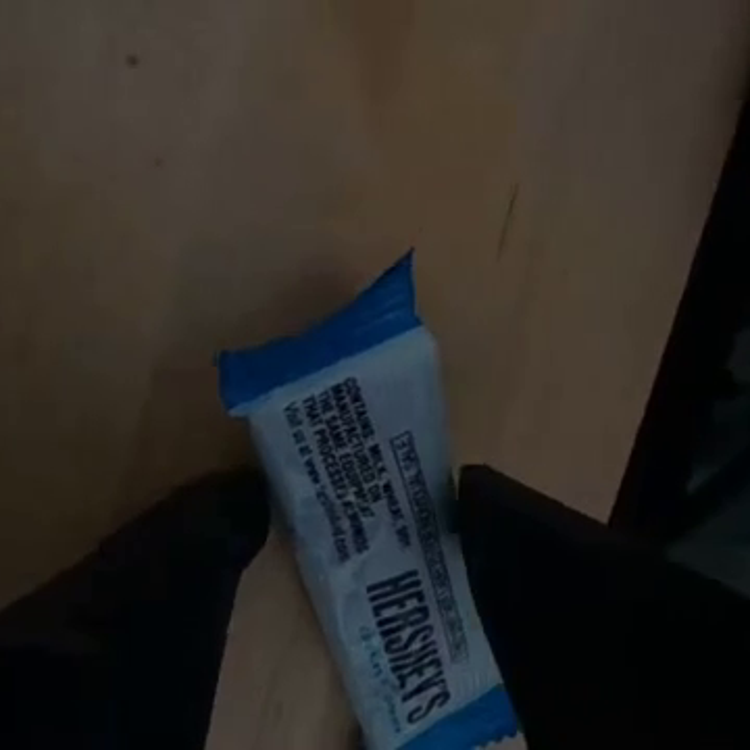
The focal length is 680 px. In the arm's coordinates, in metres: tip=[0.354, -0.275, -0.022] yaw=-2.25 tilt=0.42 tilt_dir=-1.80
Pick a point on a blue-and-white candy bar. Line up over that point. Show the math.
Blue-and-white candy bar: at (361, 519)
Spot straight below the gripper: (349, 498)
Error right in the picture ≈ -0.005 m
Error up in the picture ≈ 0.002 m
Picture right, in the arm's axes = (cos(yaw), sin(yaw)) = (cos(-2.25), sin(-2.25)) = (-0.628, -0.778)
Picture up, in the arm's axes = (-sin(yaw), cos(yaw)) = (0.778, -0.628)
Move = error right · picture right + error up · picture up = -0.005 · (-0.628, -0.778) + 0.002 · (0.778, -0.628) = (0.005, 0.003) m
Goal = tip + move = (0.354, -0.275) + (0.005, 0.003) = (0.359, -0.272) m
Length of the move = √(0.005² + 0.003²) = 0.006 m
Lined up to begin with (within 0.02 m)? 0.006 < 0.02, so yes
